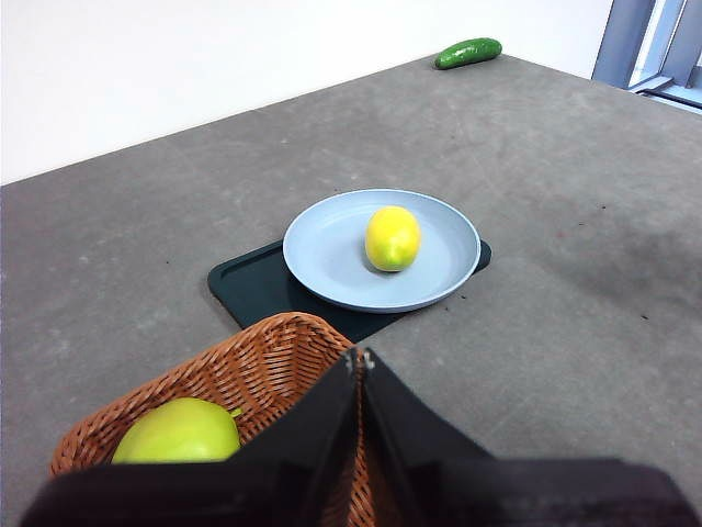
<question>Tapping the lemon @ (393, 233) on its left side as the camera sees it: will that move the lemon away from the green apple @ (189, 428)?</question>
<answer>yes</answer>
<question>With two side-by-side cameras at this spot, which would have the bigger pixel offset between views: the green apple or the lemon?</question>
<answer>the green apple</answer>
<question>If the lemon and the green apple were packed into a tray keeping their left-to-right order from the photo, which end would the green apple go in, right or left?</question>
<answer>left</answer>
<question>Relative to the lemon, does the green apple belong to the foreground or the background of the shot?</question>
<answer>the foreground</answer>
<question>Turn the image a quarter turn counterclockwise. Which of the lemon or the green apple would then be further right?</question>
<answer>the green apple</answer>
